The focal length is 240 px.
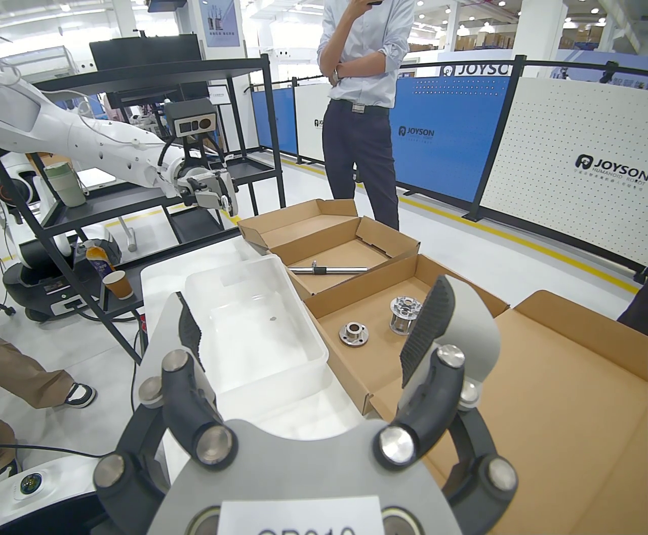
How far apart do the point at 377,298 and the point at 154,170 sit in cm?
51.3

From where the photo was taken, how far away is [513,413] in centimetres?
29.1

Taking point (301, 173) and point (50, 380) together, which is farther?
point (301, 173)

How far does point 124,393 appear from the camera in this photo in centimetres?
97.5

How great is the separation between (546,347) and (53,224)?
118.2 cm

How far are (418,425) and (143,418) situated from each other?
8.0cm

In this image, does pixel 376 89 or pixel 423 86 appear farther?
pixel 423 86

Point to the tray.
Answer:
(304, 323)

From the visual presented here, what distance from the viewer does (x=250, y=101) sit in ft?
12.164

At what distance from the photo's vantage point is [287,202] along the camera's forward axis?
2448 mm

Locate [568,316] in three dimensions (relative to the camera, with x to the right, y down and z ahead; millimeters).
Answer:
(398, 82, 359)

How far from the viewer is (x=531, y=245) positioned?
1695mm

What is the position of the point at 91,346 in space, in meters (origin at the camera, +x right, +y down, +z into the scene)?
(-1.131, 0.406, 1.169)

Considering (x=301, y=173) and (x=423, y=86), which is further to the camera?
(x=301, y=173)

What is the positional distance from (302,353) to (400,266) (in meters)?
0.296

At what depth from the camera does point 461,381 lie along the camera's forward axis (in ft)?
0.225

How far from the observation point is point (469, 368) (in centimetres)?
7.7

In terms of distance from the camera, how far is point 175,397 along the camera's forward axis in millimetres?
67
